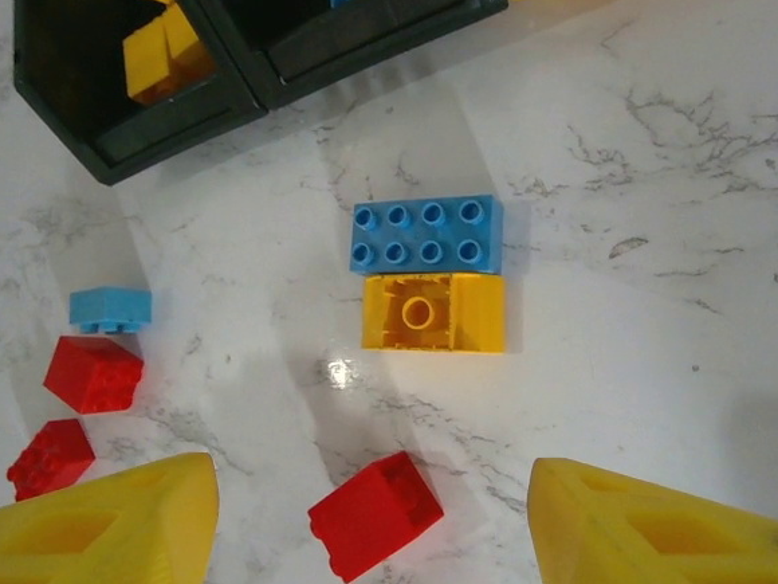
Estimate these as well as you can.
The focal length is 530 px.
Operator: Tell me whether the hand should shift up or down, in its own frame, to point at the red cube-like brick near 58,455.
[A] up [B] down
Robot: [B]
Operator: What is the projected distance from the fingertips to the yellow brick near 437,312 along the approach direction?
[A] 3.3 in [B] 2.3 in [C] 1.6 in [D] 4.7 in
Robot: [D]
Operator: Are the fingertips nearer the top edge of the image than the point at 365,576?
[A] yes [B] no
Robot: [A]
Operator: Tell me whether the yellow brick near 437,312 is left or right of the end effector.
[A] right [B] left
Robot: [A]
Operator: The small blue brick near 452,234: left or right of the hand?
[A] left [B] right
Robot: [B]
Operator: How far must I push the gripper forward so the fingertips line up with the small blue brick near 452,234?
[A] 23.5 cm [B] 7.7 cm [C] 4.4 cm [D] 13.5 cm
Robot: [D]
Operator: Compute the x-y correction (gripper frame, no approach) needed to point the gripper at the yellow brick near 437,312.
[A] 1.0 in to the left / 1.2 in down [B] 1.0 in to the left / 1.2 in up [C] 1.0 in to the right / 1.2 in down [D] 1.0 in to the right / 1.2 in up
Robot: [C]
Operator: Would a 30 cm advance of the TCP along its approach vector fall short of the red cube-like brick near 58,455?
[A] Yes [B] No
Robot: [B]
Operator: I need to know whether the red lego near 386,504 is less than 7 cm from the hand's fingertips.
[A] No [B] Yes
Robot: [A]
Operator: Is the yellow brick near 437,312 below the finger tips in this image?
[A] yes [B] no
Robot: [B]
